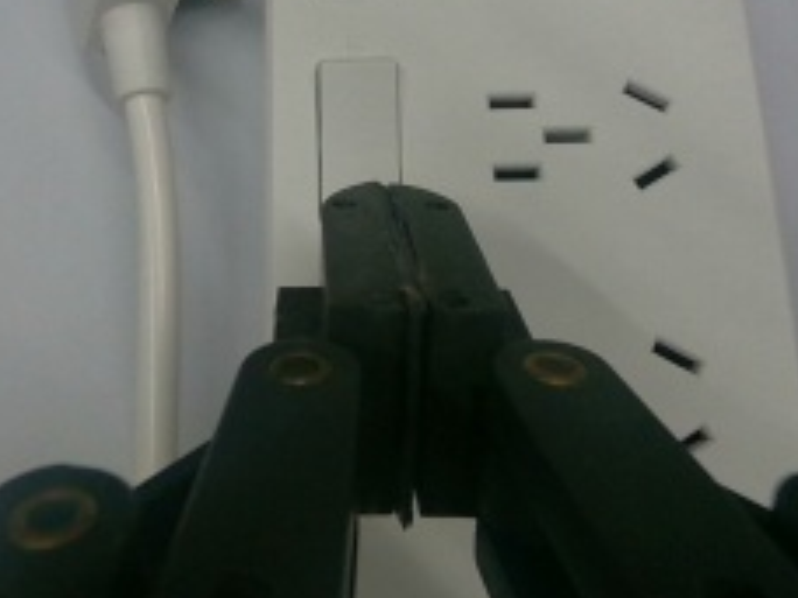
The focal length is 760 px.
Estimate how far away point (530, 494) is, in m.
0.061
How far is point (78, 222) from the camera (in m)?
0.157
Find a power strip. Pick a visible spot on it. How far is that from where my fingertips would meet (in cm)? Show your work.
Where the fingertips would meet: pixel (377, 246), depth ~ 11.2 cm
Power strip: pixel (512, 54), depth ~ 13.4 cm
Ahead = object depth - fingertip depth = 13.4 - 11.2 = 2.2 cm
Right of the fingertips ~ 2.6 cm
Down from the fingertips ~ -3.3 cm
Straight-line distance = sqrt(ahead**2 + right**2 + down**2) = sqrt(2.2**2 + 2.6**2 + (-3.3)**2) = 4.7 cm
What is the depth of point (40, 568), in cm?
5.1
